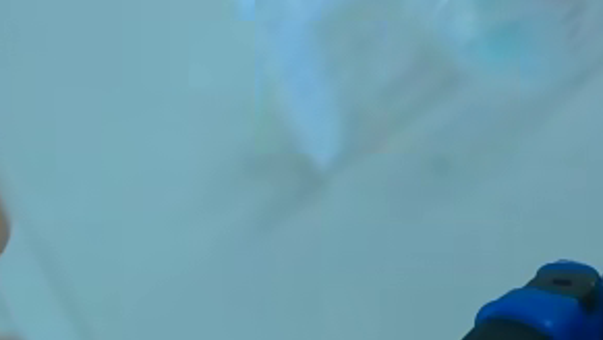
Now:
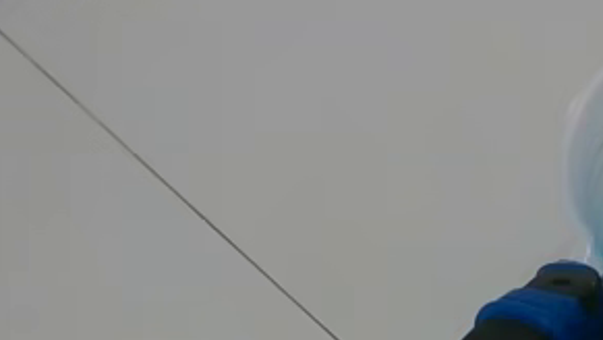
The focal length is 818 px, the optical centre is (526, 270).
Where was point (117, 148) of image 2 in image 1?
out of view
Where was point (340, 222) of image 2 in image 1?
out of view
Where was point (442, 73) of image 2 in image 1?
out of view
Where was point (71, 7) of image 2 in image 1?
out of view
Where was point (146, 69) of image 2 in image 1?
out of view
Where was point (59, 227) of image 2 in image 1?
out of view
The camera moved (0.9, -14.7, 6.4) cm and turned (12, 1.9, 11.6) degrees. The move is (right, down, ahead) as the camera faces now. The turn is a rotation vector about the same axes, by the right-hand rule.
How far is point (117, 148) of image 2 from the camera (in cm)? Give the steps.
In image 1: out of view, so can't triangulate
Depth ≈ 34.8 cm
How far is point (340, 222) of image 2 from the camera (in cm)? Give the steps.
In image 1: out of view, so can't triangulate
Depth ≈ 31.1 cm
